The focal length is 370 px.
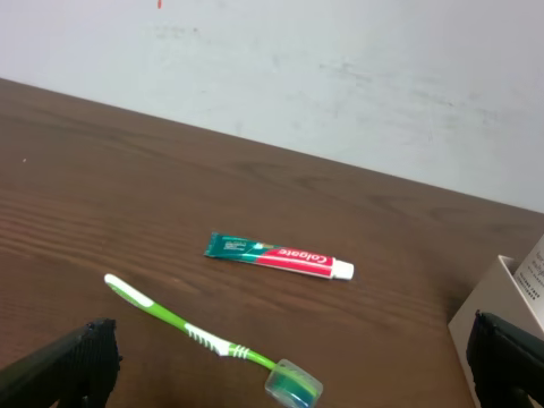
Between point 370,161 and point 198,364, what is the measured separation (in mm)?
457

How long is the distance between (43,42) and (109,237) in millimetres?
400

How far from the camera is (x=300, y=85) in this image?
565 mm

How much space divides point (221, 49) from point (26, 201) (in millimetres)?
334

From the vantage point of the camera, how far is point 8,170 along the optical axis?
0.408 metres

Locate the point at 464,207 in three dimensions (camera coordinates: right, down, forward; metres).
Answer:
(0.312, 0.006, 0.583)

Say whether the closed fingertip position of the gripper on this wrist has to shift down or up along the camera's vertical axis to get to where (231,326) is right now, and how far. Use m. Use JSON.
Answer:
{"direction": "down", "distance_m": 0.066}

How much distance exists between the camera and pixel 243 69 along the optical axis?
0.560m

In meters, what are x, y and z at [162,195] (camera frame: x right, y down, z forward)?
(-0.127, -0.010, 0.433)

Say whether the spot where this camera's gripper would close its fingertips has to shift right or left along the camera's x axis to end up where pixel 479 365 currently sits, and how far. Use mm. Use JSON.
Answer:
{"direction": "right", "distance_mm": 48}

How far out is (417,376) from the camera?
0.296 meters

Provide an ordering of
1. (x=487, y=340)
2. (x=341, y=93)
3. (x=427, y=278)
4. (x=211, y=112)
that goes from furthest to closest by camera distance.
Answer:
(x=211, y=112), (x=341, y=93), (x=427, y=278), (x=487, y=340)

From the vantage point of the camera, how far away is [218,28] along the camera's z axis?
0.535 meters

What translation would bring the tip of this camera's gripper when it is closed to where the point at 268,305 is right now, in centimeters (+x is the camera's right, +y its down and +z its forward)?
(-0.6, 5.6, 23.2)

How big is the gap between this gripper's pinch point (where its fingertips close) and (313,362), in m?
0.214

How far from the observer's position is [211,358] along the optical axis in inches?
10.68

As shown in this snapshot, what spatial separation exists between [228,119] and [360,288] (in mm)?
362

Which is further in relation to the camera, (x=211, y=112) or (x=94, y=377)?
(x=211, y=112)

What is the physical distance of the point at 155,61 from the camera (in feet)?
1.862

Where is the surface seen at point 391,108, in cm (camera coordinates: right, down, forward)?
(18.8, -15.0, 56.9)

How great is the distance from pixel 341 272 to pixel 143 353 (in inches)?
7.67

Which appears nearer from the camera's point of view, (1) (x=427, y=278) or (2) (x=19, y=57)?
(1) (x=427, y=278)

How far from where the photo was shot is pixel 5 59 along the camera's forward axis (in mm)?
589

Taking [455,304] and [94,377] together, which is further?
[455,304]

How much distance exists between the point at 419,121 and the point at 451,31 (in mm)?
134

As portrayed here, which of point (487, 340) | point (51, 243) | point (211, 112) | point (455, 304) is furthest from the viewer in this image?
point (211, 112)

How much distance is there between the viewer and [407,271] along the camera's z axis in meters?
0.413
